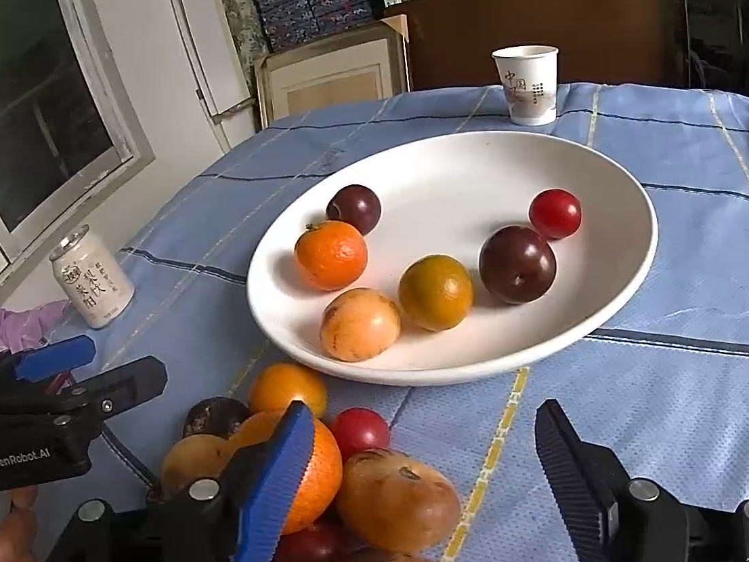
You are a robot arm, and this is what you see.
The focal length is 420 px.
Were this image turned on its side clockwise, would the dark fruit at 516,256 be shown below or above the large orange at 331,250?
Answer: below
If the dark fruit at 516,256 were shoved to the left across the picture, would it head toward the middle or the edge?
Answer: the middle
In Hebrew reading order, which of the white paper cup or the large orange at 331,250 would be read last?
Answer: the large orange
Which image half, right or left, should the arm drop a lid in so it is on the other side from the white paper cup?
Answer: left
